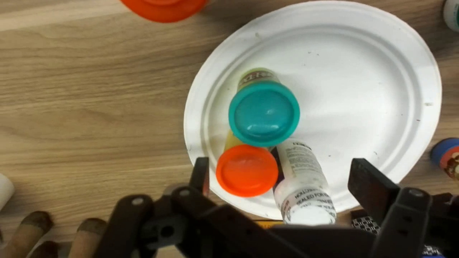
[request] I need the width of the teal-lidded tub at (264,113).
[reply] 5.1 cm
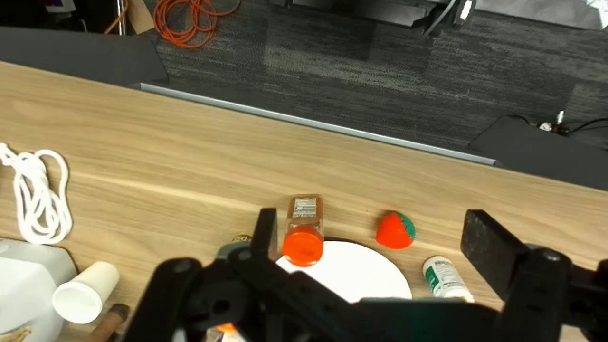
[request] I need the width of the strawberry toy.
[reply] 4.8 cm
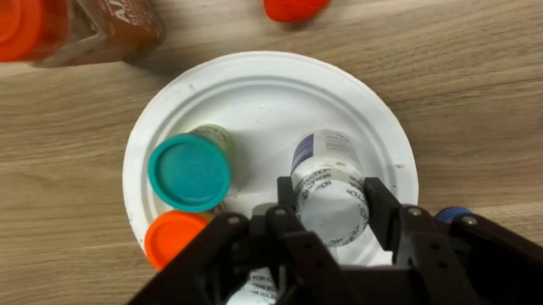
[request] I need the width of the teal-lidded pot.
[reply] 5.1 cm
